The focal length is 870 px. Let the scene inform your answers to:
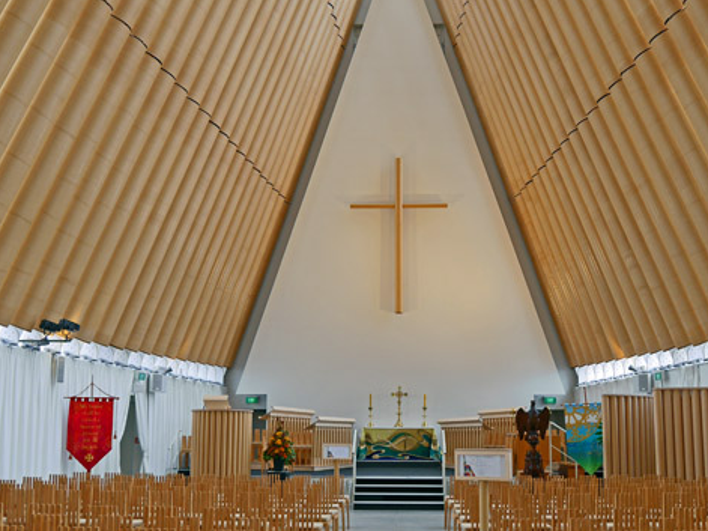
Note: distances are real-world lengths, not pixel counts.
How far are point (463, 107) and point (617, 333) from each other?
26.4ft

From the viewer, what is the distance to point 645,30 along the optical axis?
11039 millimetres

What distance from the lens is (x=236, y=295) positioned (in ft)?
67.5

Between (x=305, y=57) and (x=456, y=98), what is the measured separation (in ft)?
17.7

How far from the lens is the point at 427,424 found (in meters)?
21.4

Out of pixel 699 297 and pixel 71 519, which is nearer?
pixel 71 519

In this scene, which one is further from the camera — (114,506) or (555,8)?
(555,8)

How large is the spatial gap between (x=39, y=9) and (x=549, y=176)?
10.9 metres

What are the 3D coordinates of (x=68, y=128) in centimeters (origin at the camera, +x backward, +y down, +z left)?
(-1118, -173, 362)

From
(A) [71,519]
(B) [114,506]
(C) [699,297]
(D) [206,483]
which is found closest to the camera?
(A) [71,519]

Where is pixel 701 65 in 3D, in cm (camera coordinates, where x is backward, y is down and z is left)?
(-1020, -237, -411)

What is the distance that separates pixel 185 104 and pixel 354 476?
7849 mm

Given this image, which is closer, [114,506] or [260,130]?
[114,506]

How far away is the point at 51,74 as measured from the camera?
10.6m

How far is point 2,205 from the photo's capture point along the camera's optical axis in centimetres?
1051

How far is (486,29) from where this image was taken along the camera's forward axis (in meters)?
18.2

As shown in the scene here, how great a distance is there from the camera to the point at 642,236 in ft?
45.5

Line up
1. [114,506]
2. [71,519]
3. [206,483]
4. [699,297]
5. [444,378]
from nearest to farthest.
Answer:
[71,519] < [114,506] < [206,483] < [699,297] < [444,378]

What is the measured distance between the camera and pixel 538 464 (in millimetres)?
11444

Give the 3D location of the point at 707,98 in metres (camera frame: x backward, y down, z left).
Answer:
(-10.27, -1.99, -4.22)

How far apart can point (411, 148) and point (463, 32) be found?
10.8 feet

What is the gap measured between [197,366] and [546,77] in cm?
1038

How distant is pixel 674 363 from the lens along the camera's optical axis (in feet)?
51.9
